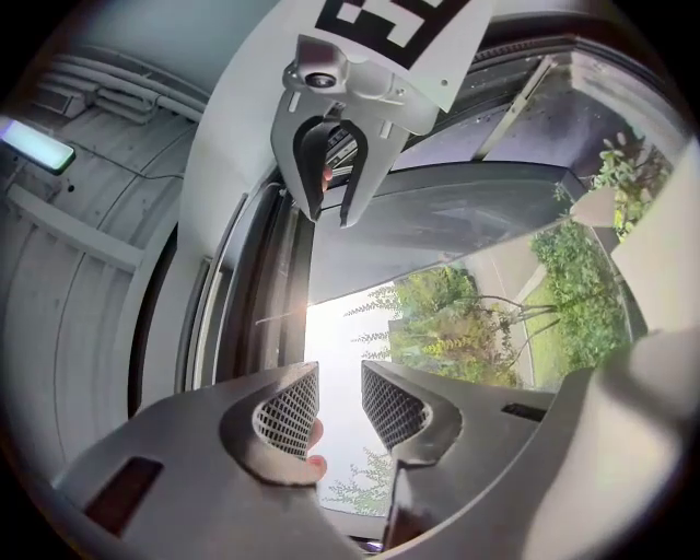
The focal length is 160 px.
Depth to pixel (x=249, y=247), please.
Options: 10.6 inches | 5.5 inches
=> 10.6 inches
What is the depth value of pixel (x=228, y=191)?
Options: 32.0 inches | 7.7 inches | 3.7 inches | 15.6 inches
=> 15.6 inches
Distance from camera: which is greater, pixel (x=230, y=341) or pixel (x=311, y=251)?
Options: pixel (x=311, y=251) | pixel (x=230, y=341)
=> pixel (x=311, y=251)
Tell me how far into the scene pixel (x=331, y=218) sits, measured from the camera.
Options: 8.2 inches | 28.1 inches | 52.2 inches | 15.1 inches
=> 15.1 inches
Tell me how far into the scene pixel (x=260, y=160) sits, measured from the camera.
Options: 21.4 inches | 13.1 inches
=> 13.1 inches
How far from the camera would you say pixel (x=405, y=174) is?
Options: 20.5 inches | 4.9 inches | 12.7 inches | 7.8 inches
=> 12.7 inches
